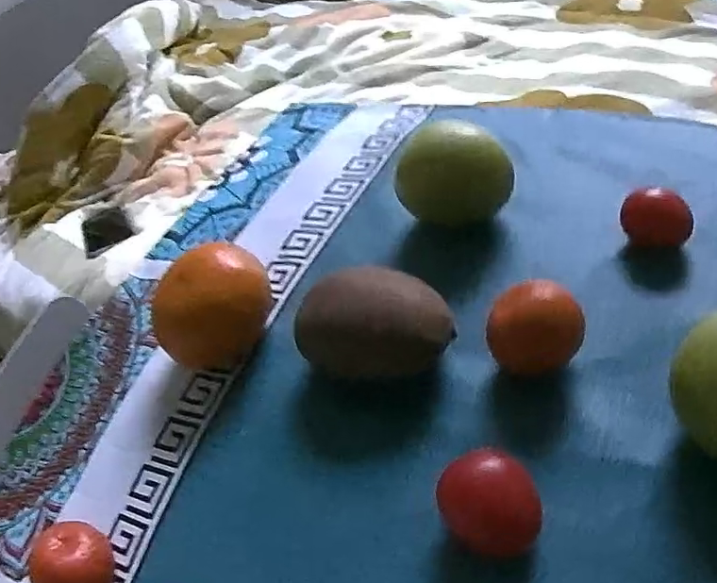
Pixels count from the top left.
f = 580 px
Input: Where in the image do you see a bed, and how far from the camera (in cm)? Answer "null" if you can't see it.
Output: column 400, row 40, 101.4 centimetres
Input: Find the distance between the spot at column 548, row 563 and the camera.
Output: 15.7 centimetres
